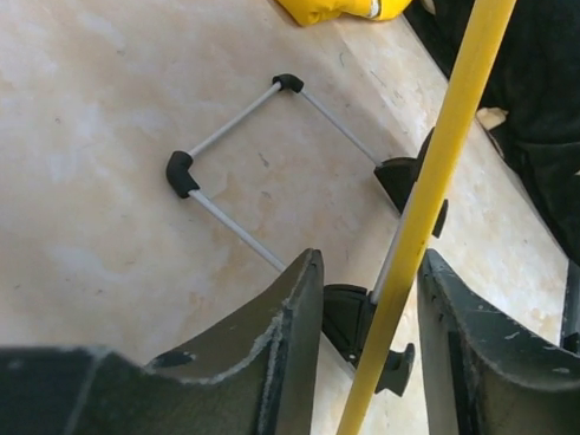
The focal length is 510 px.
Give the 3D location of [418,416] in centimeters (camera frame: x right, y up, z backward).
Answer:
(7.9, -12.2, -30.9)

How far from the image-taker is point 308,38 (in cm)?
43.4

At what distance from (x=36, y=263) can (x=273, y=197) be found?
0.453 ft

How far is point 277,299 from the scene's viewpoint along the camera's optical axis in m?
0.107

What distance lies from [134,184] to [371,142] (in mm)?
231

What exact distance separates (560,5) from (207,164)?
515mm

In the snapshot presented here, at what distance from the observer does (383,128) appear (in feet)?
1.487

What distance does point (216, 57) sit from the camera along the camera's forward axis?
0.337m

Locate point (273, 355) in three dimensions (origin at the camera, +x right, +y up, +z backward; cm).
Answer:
(-0.2, -2.2, -8.3)

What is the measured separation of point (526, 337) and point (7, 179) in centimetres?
20.1

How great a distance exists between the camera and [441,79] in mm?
631

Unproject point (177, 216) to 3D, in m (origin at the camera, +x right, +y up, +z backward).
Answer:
(-0.053, 0.001, -0.260)

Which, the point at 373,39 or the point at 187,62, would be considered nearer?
the point at 187,62

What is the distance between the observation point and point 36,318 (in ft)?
0.652

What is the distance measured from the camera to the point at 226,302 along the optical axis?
25.5 centimetres

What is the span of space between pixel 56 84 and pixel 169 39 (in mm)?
87

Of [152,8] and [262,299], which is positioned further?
[152,8]

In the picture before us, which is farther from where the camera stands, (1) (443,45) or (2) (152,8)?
(1) (443,45)

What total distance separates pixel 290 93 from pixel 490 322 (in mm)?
306

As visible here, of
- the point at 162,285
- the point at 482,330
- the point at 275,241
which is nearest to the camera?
the point at 482,330

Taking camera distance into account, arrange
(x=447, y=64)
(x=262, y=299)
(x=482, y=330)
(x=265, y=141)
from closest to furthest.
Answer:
(x=482, y=330) < (x=262, y=299) < (x=265, y=141) < (x=447, y=64)

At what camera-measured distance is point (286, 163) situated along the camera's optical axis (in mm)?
335

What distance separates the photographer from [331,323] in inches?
11.08
